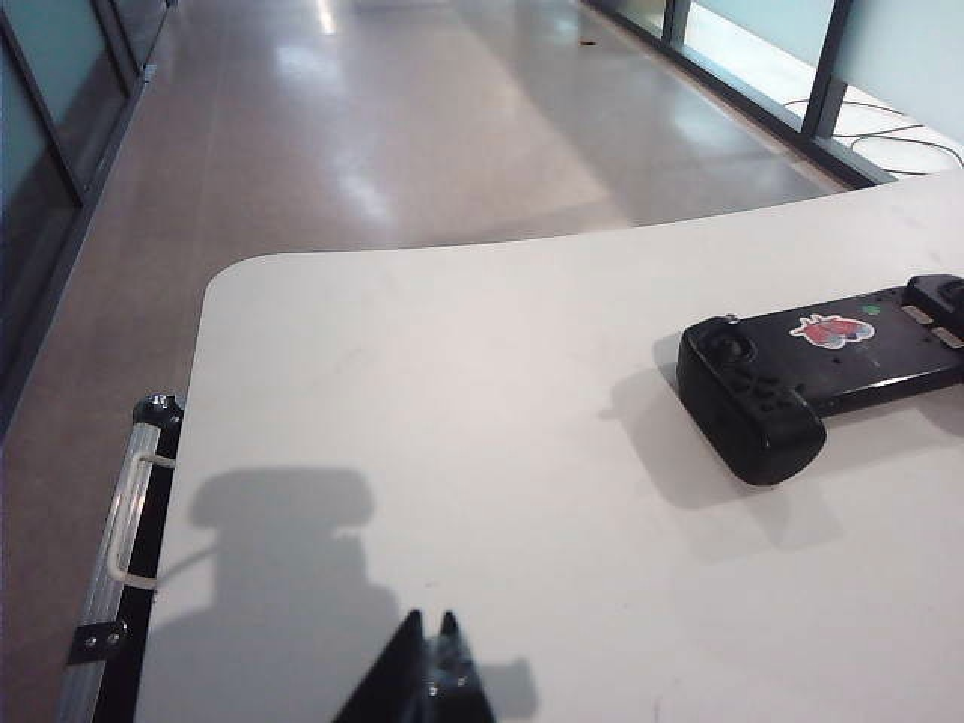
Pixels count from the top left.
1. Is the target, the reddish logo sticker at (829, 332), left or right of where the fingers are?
right
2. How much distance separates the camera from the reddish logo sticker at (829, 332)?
431 millimeters
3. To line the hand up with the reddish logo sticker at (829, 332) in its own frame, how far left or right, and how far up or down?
right by 216 millimeters / down by 113 millimeters
